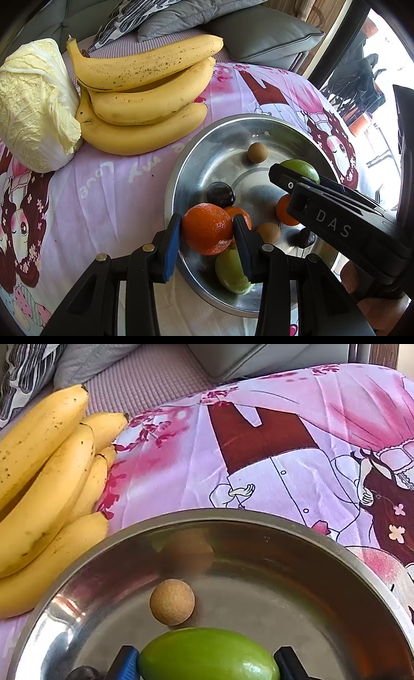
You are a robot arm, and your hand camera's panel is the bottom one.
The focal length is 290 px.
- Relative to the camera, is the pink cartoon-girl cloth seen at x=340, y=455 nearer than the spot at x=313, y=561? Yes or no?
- No.
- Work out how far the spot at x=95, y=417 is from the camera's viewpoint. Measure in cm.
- It's roughly 22.6 cm from the lens.
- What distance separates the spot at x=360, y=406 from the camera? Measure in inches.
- Its depth is about 10.0 in.
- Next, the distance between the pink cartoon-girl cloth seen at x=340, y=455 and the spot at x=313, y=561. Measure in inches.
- Straight line: 4.6 in.
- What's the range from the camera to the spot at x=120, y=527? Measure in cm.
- Estimated at 22.2 cm.
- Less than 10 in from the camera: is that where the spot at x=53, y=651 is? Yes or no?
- Yes.
